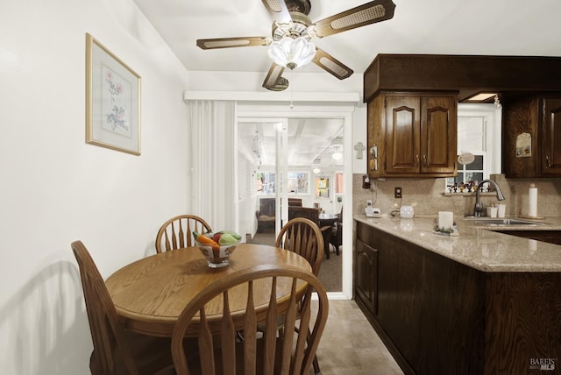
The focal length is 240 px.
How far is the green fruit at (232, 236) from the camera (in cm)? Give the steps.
Edge pixels: (220, 236), (241, 237)
True span ≈ 12.2 cm
Apparent span = √((241 − 220)² + (237 − 236)²) = 21 px
Distance from the camera = focal length × true span / apparent span = 240 × 12.2 / 21 = 139.4 cm
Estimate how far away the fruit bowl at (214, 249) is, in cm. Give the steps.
Edge pixels: (194, 238), (241, 238)
True span ≈ 25.9 cm
Apparent span = 241 − 194 = 47 px
Distance from the camera = focal length × true span / apparent span = 240 × 25.9 / 47 = 132.3 cm
